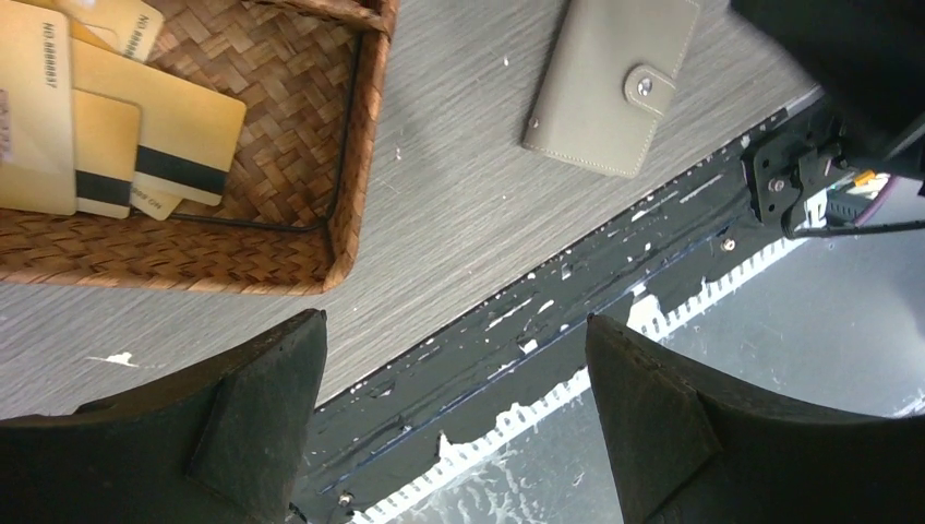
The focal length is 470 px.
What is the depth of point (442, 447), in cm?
35.8
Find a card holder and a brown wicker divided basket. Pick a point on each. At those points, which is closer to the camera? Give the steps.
Card holder: at (608, 87), depth: about 26.7 cm
Brown wicker divided basket: at (290, 55), depth: about 22.5 cm
Depths: 22.5 < 26.7
Answer: brown wicker divided basket
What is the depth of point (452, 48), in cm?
24.9
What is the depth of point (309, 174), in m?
0.249
